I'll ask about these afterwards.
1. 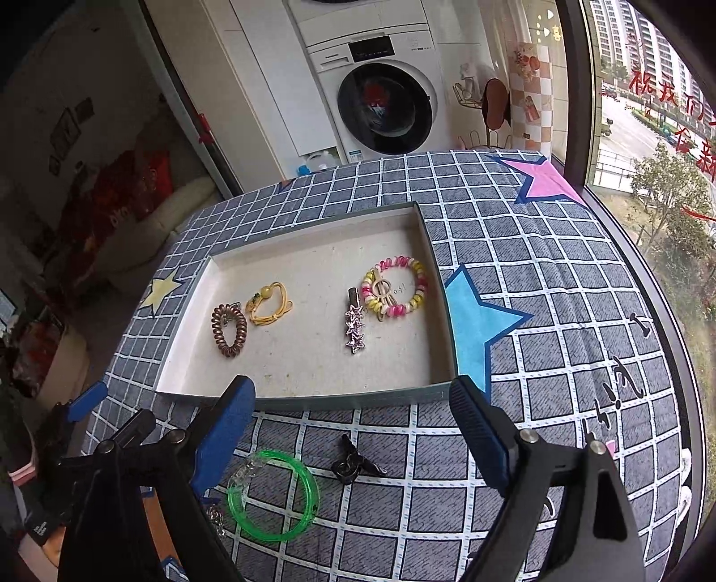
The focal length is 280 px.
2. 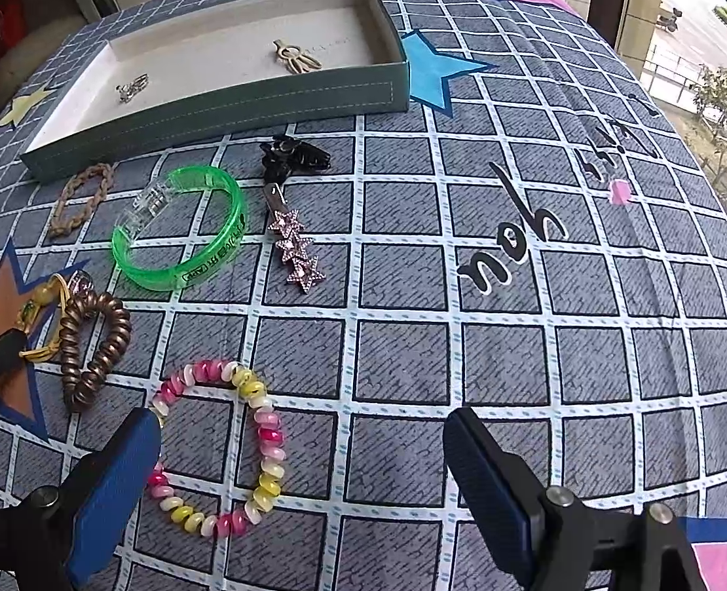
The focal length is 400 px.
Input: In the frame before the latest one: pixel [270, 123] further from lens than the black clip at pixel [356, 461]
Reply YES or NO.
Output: YES.
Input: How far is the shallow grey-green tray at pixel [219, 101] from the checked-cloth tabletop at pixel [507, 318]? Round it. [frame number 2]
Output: Around 20 cm.
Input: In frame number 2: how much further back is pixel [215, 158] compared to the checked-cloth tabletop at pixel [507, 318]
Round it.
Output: Something like 6 cm.
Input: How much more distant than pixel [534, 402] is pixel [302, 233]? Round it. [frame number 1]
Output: Pixel [302, 233] sits 16 cm further back.
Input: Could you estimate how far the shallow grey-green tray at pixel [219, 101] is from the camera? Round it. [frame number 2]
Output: 21 cm.
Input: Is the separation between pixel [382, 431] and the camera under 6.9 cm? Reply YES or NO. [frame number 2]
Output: NO.
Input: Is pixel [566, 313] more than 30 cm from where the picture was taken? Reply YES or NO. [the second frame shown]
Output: NO.
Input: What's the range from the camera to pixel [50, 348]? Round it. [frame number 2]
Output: 16 cm, roughly.
